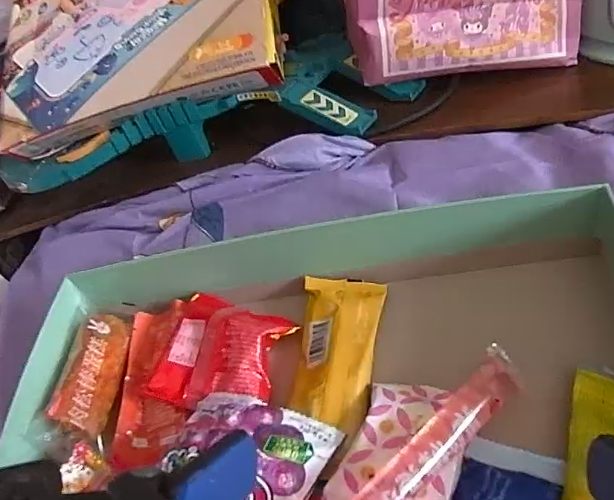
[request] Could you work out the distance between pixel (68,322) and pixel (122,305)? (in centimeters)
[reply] Just about 4.5 centimeters.
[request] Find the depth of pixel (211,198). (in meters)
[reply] About 0.476 meters.
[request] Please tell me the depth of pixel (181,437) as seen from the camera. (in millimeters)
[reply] It's roughly 276 millimeters from the lens.
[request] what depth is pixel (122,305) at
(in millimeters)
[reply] About 402 millimeters from the camera.
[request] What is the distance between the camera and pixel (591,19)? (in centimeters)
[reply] About 44.7 centimeters.
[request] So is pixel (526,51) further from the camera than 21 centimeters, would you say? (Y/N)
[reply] Y
